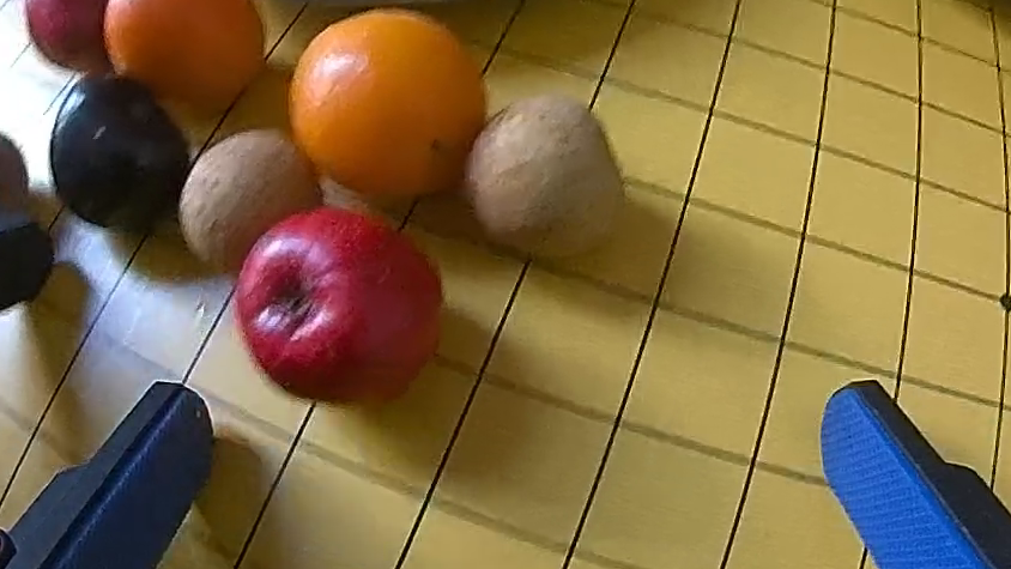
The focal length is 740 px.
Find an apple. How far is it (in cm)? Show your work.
Pixel: (340, 304)
Endpoints: (327, 399), (349, 209)
Size in the image = √((349 − 327)² + (399 − 209)²) = 191 px
Real size ≈ 2.7 cm
Depth = focal length × real size ÷ size in the image = 740 × 2.7 ÷ 191 = 10.5 cm
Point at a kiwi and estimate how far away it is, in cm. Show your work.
Pixel: (540, 175)
Endpoints: (511, 104), (572, 255)
Size in the image = √((572 − 511)² + (255 − 104)²) = 163 px
Real size ≈ 2.6 cm
Depth = focal length × real size ÷ size in the image = 740 × 2.6 ÷ 163 = 11.8 cm
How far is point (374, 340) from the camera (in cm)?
9.6
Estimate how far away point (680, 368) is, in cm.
11.9
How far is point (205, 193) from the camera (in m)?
0.11
